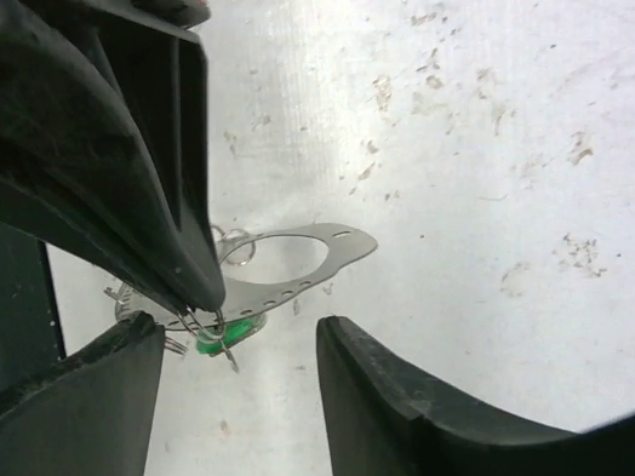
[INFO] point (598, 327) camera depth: 38 cm
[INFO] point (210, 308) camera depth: 16 cm
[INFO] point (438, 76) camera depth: 34 cm
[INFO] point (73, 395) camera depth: 8 cm
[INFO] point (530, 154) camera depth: 36 cm
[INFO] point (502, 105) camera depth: 35 cm
